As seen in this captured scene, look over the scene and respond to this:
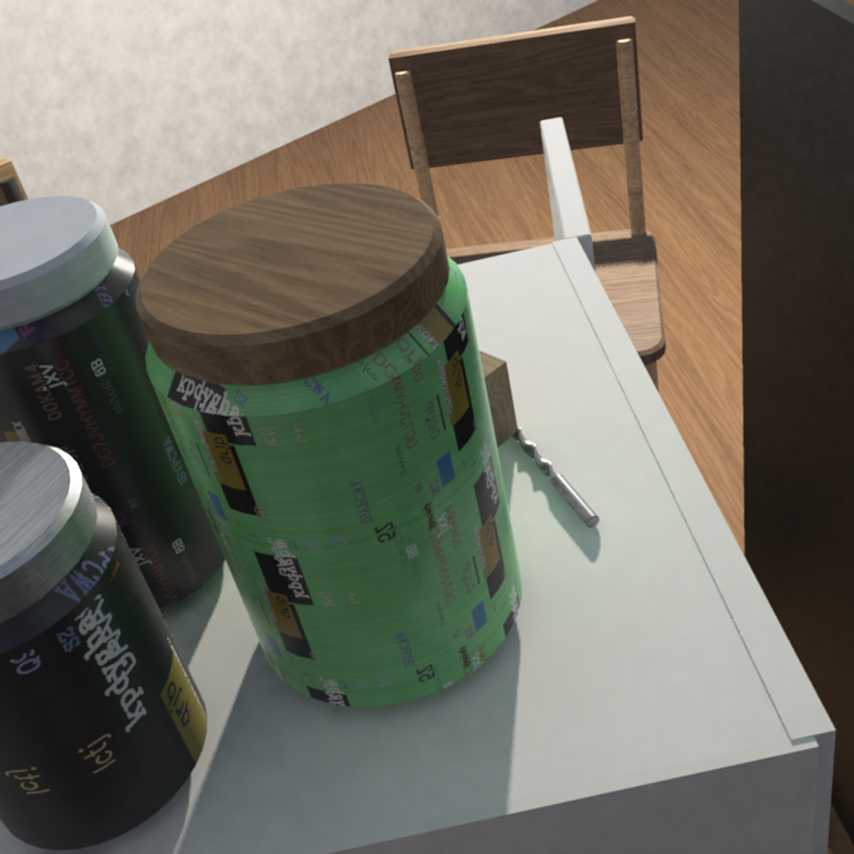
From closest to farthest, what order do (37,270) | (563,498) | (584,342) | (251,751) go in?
(37,270) < (251,751) < (563,498) < (584,342)

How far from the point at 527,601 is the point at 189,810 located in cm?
12.3

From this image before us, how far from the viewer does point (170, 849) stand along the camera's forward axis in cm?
30.4

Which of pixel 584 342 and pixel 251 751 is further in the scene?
pixel 584 342

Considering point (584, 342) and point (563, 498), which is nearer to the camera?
point (563, 498)

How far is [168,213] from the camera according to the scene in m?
3.643

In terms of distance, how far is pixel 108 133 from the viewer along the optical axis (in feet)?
11.578

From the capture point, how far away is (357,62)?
13.125 ft

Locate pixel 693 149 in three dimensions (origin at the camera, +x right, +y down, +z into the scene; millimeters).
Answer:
(818, -849, 3277)

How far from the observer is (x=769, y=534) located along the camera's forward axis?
4.938 feet

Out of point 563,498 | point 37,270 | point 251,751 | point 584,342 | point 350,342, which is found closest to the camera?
point 350,342

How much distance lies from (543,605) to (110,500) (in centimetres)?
14.5

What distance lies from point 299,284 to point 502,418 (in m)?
0.167

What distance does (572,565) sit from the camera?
363 mm

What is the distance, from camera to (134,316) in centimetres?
33.1

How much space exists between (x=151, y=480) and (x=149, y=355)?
0.075 meters

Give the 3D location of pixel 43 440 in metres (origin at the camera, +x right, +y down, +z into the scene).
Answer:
(-0.117, 0.004, 0.328)

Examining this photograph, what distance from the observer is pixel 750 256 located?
4.297 feet

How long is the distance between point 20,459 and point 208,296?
0.070 meters

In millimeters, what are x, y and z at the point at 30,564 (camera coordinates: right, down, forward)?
(-94, 33, 254)

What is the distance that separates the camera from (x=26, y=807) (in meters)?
0.291
